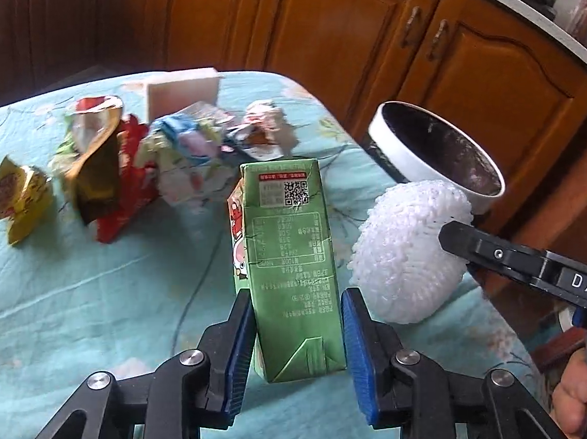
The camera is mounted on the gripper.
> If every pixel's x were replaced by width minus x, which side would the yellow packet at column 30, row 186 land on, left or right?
right
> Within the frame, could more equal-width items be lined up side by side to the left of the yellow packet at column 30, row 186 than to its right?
no
